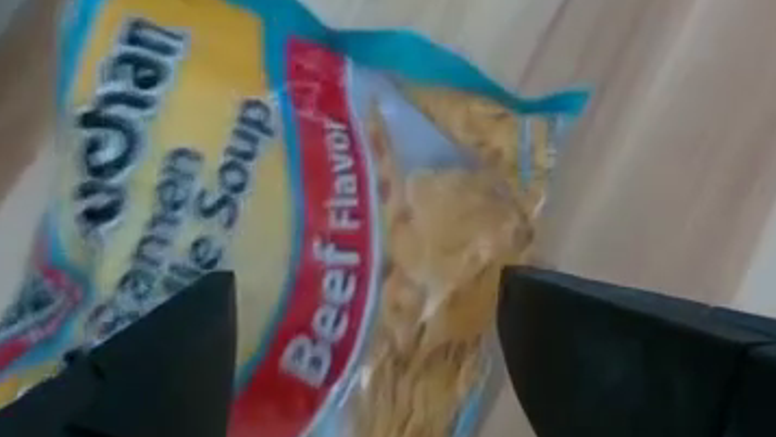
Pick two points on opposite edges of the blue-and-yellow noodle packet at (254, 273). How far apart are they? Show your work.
Physical span: about 9.7 cm
Endpoints: (55, 195), (492, 366)
Span in pixels = sqrt((492 - 55)^2 + (366 - 195)^2) = 469 px
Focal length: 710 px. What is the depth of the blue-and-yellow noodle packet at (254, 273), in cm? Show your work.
Depth = focal length * physical span / span in pixels = 710 * 9.7 / 469 = 14.7 cm
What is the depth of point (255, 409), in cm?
12.4
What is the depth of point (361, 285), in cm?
13.6
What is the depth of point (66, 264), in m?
0.128
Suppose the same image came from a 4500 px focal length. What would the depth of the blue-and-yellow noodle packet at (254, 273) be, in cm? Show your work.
Depth = focal length * physical span / span in pixels = 4500 * 9.7 / 469 = 93.1 cm
